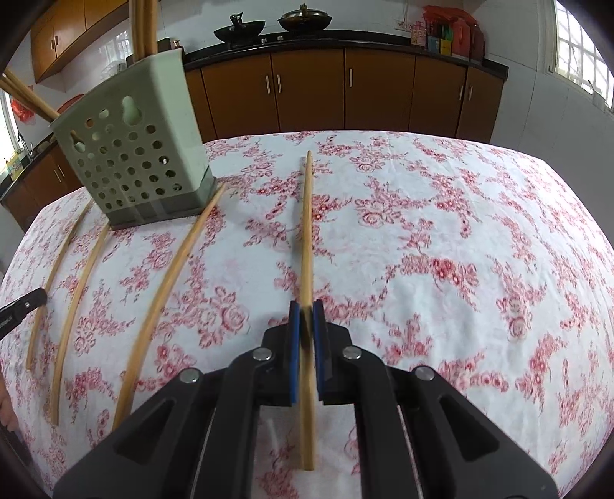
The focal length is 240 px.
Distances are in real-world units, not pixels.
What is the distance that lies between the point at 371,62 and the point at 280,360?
136.8 centimetres

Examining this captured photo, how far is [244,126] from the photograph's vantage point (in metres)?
1.18

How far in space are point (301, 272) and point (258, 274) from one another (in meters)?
0.03

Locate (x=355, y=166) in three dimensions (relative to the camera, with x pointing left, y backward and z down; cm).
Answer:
(-5.1, -22.8, -8.7)

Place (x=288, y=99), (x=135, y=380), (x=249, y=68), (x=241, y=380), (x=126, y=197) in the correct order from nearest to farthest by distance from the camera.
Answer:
1. (x=241, y=380)
2. (x=135, y=380)
3. (x=126, y=197)
4. (x=249, y=68)
5. (x=288, y=99)

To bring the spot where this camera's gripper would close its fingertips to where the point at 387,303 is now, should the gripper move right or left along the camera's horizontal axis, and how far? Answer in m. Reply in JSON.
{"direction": "right", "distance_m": 0.047}

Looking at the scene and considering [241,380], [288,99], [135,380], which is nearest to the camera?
[241,380]

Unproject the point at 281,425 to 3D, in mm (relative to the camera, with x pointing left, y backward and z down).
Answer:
(12, -90, 84)

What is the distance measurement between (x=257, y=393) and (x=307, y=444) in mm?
55

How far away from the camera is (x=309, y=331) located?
116mm

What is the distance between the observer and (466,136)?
1218 millimetres

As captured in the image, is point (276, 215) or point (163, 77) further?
point (276, 215)

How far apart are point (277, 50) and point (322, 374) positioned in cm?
130.6

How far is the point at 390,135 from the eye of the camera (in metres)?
0.28

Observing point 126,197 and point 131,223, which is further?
point 131,223

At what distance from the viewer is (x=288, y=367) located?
0.232ft

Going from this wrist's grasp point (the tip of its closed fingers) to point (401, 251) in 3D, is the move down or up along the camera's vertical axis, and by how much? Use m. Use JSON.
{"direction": "up", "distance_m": 0.036}

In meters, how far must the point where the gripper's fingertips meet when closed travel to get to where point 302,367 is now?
0.03

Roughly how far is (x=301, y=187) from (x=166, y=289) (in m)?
0.14

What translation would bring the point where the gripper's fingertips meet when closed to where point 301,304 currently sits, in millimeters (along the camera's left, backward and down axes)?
(4, -1, -6)

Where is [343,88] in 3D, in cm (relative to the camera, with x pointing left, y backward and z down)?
(-19.9, -103.5, -86.6)

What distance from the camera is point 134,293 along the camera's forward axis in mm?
140

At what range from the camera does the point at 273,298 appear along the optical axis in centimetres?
13.7

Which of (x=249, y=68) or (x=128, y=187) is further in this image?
(x=249, y=68)

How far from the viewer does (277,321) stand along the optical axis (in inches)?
5.03

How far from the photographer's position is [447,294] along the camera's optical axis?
0.423ft

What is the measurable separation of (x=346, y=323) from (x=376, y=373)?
60 mm
